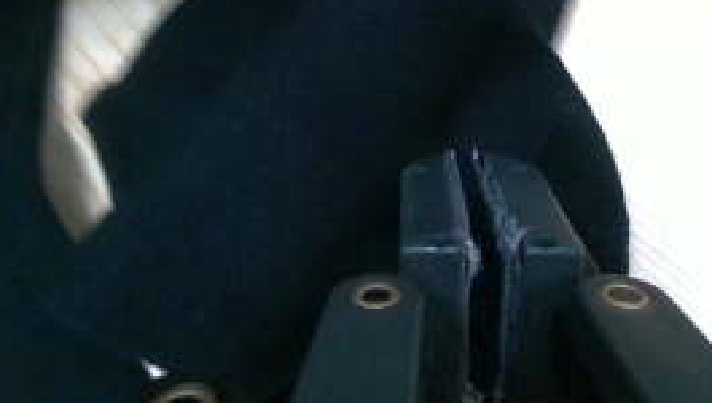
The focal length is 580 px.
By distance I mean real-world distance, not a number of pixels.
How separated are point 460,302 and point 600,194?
3.8 cm

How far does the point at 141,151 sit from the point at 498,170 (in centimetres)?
5.8

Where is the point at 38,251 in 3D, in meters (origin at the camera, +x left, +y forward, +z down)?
(0.051, 0.098, 0.008)

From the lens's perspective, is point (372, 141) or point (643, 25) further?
point (643, 25)

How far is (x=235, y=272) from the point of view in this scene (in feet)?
0.28

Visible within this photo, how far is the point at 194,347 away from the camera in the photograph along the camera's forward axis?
0.09 meters

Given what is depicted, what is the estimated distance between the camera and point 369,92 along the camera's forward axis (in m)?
0.09

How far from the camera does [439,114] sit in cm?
9.5

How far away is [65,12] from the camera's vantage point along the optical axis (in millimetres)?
130

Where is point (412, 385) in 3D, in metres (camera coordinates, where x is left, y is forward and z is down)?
(-0.006, 0.056, 0.018)

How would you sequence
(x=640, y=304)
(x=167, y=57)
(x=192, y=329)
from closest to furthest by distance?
(x=640, y=304) → (x=192, y=329) → (x=167, y=57)

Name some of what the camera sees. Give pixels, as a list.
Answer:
- sock (283, 87)

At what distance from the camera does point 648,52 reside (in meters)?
0.12

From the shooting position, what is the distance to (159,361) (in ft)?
0.28

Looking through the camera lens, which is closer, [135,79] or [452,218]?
[452,218]

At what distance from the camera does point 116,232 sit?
0.281 ft

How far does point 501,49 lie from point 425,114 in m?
0.02
